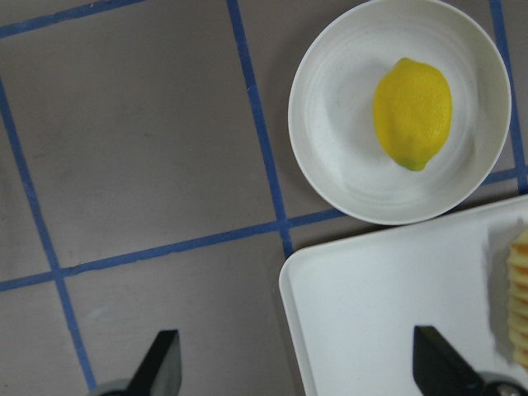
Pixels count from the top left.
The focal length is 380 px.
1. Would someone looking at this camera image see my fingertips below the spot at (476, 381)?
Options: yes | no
no
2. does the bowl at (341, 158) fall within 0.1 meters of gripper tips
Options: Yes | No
No
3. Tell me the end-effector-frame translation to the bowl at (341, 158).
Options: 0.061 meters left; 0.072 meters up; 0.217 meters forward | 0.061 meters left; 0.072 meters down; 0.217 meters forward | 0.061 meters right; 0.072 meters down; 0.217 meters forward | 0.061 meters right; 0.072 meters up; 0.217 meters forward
0.061 meters right; 0.072 meters up; 0.217 meters forward
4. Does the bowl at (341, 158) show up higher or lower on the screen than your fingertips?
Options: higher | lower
higher
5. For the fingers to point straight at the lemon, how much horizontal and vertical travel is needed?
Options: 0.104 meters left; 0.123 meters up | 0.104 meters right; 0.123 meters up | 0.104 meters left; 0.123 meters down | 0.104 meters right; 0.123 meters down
0.104 meters right; 0.123 meters up
